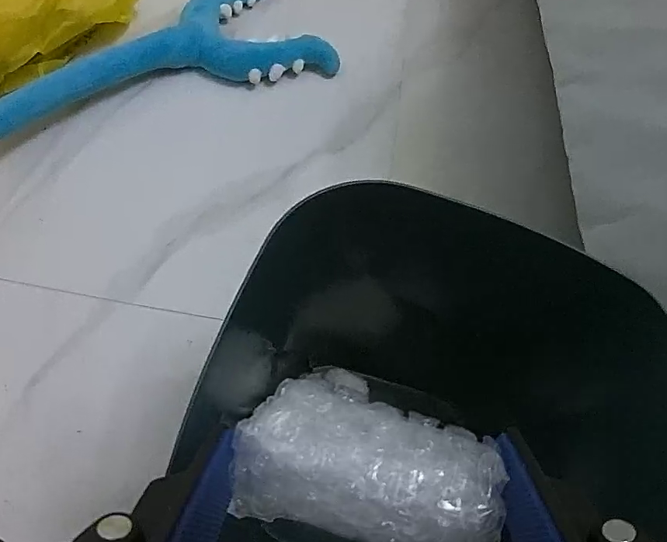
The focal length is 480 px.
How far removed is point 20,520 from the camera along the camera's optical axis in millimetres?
359

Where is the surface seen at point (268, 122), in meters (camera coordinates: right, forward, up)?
(-0.082, 0.569, 0.184)

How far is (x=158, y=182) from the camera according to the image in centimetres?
52.0

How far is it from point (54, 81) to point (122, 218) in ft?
0.72

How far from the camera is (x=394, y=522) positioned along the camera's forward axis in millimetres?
94

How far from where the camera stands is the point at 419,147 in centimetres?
57.9

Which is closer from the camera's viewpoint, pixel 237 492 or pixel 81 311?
pixel 237 492

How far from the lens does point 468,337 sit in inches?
12.70

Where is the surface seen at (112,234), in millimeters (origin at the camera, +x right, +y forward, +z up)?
(-245, 489, 44)

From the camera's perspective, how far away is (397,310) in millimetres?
311

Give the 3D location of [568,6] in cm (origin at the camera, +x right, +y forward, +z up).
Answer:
(23.1, 39.1, 27.6)

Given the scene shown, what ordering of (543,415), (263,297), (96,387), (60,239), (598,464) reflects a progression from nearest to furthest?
1. (263,297)
2. (598,464)
3. (543,415)
4. (96,387)
5. (60,239)

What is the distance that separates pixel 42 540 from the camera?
35.5cm

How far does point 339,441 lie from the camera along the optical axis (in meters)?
0.10

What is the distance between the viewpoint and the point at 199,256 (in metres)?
0.49

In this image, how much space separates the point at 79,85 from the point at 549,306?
0.58 m

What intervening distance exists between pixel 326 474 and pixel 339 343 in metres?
0.29

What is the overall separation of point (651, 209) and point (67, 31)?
0.70 meters

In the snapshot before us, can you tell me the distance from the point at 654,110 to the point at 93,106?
622mm

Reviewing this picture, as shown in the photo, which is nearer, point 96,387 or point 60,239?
point 96,387

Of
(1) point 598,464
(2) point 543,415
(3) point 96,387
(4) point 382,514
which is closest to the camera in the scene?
(4) point 382,514
